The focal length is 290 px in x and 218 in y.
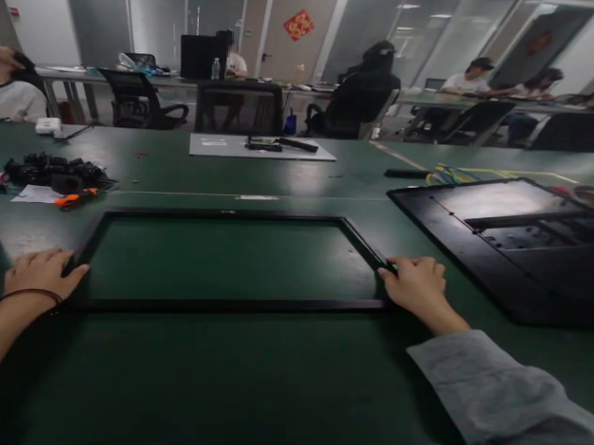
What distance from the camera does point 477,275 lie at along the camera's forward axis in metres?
0.55

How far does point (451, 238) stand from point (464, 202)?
0.19 metres

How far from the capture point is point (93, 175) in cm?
57.8

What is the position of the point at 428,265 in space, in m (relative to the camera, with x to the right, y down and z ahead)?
(0.175, 0.081, 0.481)

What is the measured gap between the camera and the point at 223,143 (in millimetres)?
1004

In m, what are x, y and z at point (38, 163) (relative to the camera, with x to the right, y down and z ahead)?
(-0.581, -0.185, 0.549)

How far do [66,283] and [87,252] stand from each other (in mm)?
95

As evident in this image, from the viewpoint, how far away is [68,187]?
50.2 cm

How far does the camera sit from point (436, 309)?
0.38m

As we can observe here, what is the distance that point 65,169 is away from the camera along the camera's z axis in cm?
56.4

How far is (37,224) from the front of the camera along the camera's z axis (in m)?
0.42

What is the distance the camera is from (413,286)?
1.345 ft

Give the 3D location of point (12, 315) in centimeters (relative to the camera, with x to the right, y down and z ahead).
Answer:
(-26.7, 11.7, 21.2)

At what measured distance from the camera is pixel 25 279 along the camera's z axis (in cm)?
26.9
